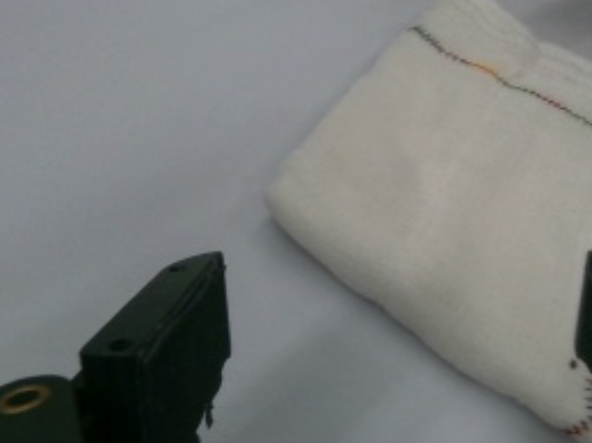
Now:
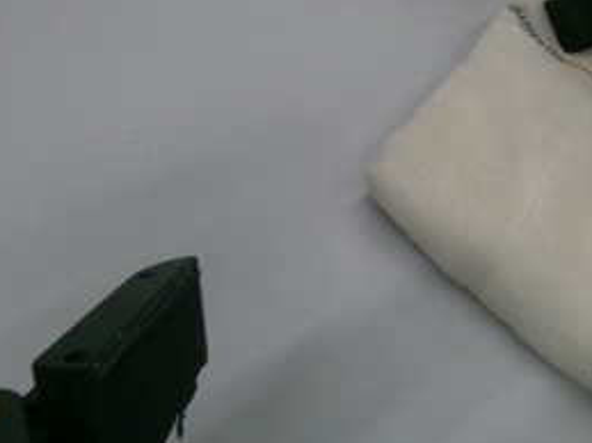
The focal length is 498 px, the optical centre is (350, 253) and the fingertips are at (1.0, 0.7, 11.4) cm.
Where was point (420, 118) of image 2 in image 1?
[319, 134]
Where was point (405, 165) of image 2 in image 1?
[301, 185]
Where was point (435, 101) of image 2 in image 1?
[335, 115]
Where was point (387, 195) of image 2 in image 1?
[285, 217]
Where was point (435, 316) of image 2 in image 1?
[343, 330]
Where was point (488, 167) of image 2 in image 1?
[384, 181]
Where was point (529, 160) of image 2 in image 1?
[427, 170]
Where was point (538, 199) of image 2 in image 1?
[436, 208]
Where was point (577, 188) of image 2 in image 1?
[478, 192]
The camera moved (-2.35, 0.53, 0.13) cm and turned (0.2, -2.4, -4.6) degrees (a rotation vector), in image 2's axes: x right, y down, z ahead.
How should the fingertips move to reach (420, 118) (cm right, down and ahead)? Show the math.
Same point in image 1: (319, 134)
Lens distortion: small
Corrected for the turn = (319, 134) rotated by (-0.2, 2.4, 4.6) degrees = (349, 135)
Disparity in x = 349 − 420 = -71 px
Pixels from centre = 349 − 350 = -1 px
Depth = (focal length × move right − pixels from centre × move ahead) / disparity = (498 × (-2.35) − (-1) × 0.13) / (-71) = (-1170.3 − (-0.13)) / (-71) = -1170.17 / (-71) = 16.5 cm
Right of the camera = (x − centre x) × depth / focal length = (420 − 350) × 16.5 / 498 = 2.3 cm
Down from the camera = (y − centre y) × depth / focal length = (118 − 253) × 16.5 / 498 = -4.5 cm
From the fingertips = (right, down, depth) − fingertips = (2.3, -4.5, 16.5) − (1.0, 0.7, 11.4) = (1.3, -5.2, 5.1) cm
Between the fingers? no
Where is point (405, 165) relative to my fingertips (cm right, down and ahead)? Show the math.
Same point in image 1: (301, 185)
Lens distortion: small
Corrected for the turn = (301, 185) rotated by (-0.2, 2.4, 4.6) degrees = (327, 184)
Disparity in x = 327 − 405 = -78 px
Pixels from centre = 327 − 350 = -23 px
Depth = (focal length × move right − pixels from centre × move ahead) / disparity = (498 × (-2.35) − (-23) × 0.13) / (-78) = (-1170.3 − (-2.99)) / (-78) = -1167.31 / (-78) = 15.0 cm
Right of the camera = (x − centre x) × depth / focal length = (405 − 350) × 15.0 / 498 = 1.7 cm
Down from the camera = (y − centre y) × depth / focal length = (165 − 253) × 15.0 / 498 = -2.7 cm
From the fingertips = (right, down, depth) − fingertips = (1.7, -2.7, 15.0) − (1.0, 0.7, 11.4) = (0.7, -3.4, 3.6) cm
Between the fingers? no
